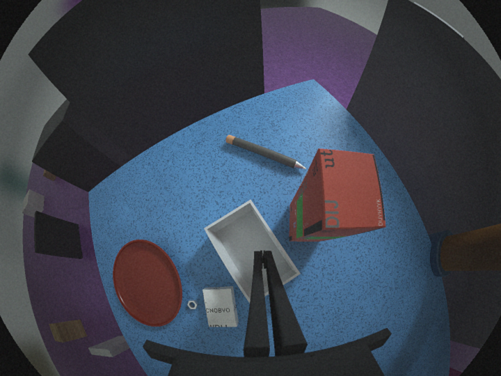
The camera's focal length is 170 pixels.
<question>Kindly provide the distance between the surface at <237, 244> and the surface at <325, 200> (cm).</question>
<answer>15.9</answer>
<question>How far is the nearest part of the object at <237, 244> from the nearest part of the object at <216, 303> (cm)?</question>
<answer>1.6</answer>
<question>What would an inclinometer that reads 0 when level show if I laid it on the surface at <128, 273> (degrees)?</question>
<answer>0</answer>
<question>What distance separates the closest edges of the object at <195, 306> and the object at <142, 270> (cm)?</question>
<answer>0.8</answer>
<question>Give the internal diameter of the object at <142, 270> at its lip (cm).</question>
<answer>13.4</answer>
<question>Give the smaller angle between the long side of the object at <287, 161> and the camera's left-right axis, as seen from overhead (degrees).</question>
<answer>26</answer>
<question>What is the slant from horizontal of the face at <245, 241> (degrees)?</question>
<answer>0</answer>
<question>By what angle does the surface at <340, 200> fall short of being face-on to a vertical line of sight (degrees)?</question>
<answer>0</answer>
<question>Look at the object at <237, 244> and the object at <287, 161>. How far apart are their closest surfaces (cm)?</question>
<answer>7.7</answer>
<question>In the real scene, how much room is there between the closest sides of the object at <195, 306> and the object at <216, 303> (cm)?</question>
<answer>1.5</answer>
